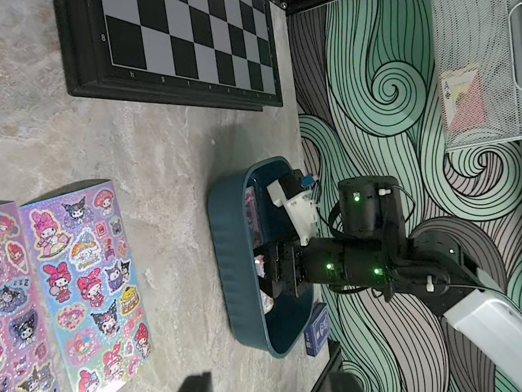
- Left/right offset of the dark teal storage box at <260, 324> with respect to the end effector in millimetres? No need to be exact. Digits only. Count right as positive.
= -11
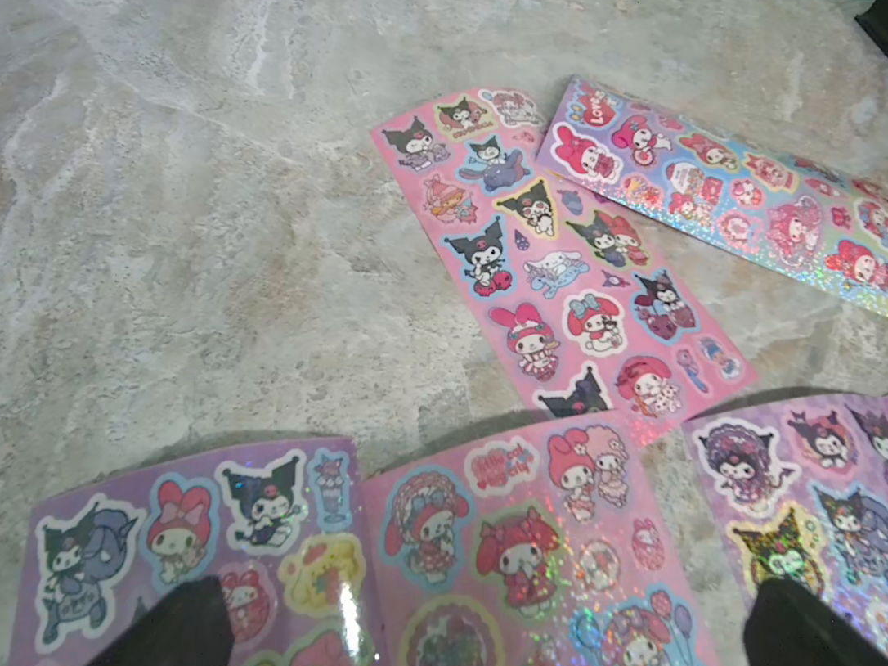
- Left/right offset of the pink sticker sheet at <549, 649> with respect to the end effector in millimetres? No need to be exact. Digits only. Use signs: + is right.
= 17
